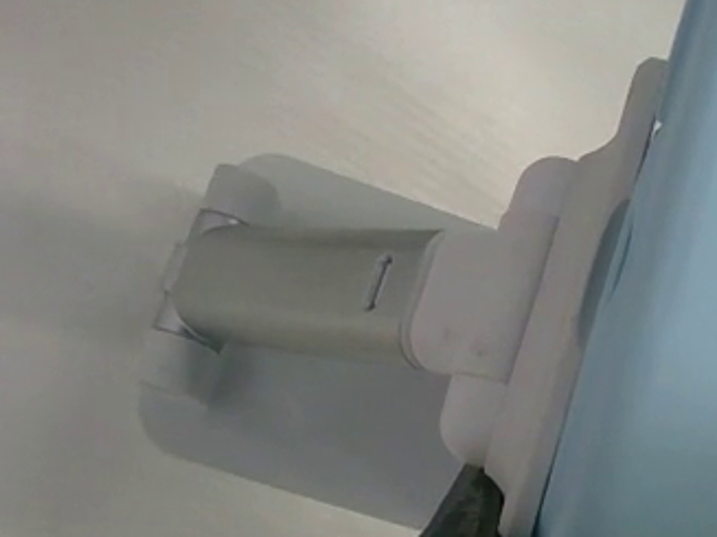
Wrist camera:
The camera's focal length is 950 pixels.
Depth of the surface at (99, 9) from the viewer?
Approximately 24.2 cm.
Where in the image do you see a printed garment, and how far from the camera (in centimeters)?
I'd need a view that shows the printed garment, and this one doesn't.
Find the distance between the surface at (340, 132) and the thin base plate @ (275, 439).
About 7.9 cm, straight-line.
